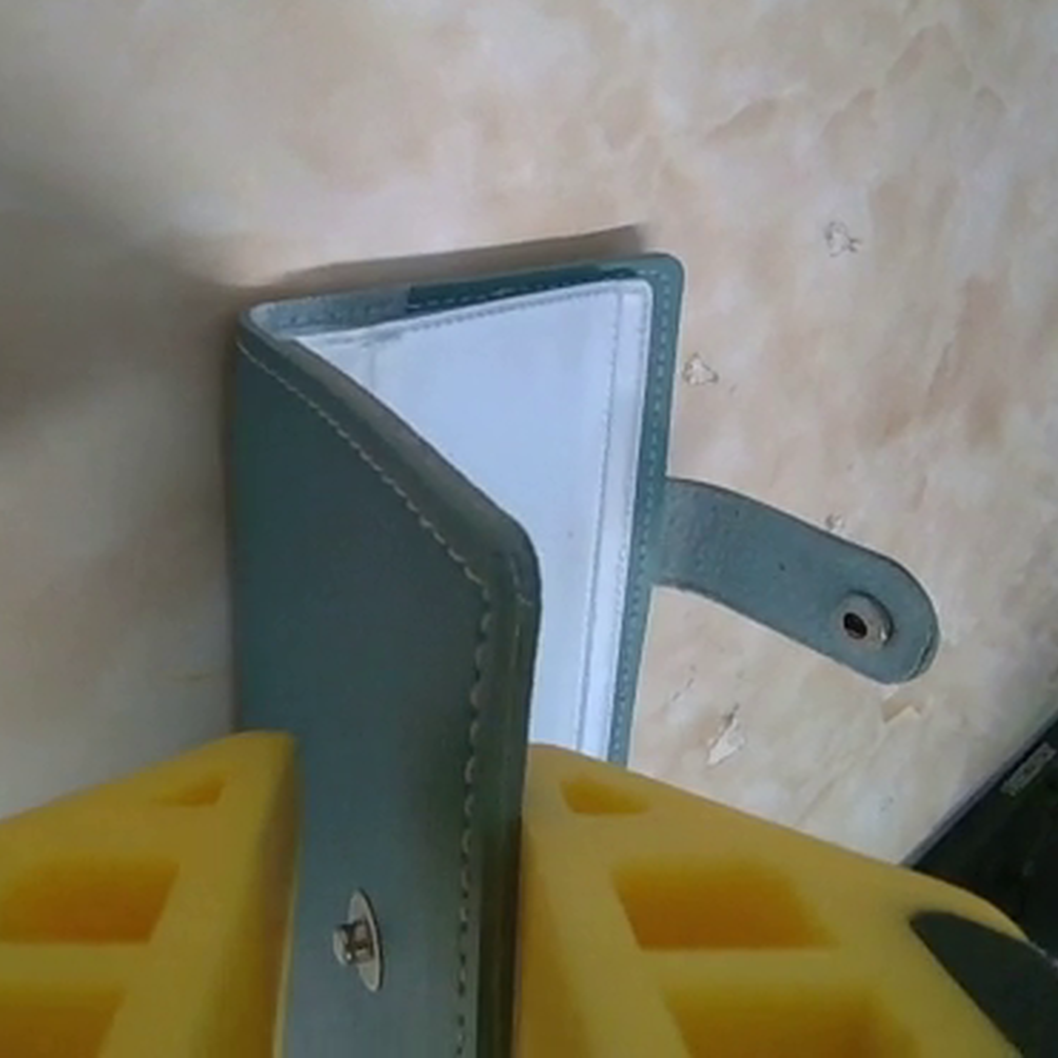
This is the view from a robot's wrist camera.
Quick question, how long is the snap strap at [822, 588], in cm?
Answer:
Approximately 4.8 centimeters
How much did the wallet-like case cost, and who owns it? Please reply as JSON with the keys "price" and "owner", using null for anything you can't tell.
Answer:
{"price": null, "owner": null}
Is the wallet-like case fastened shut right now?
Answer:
No, it's hanging open.
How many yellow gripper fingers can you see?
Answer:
There are two yellow gripper fingers in view.
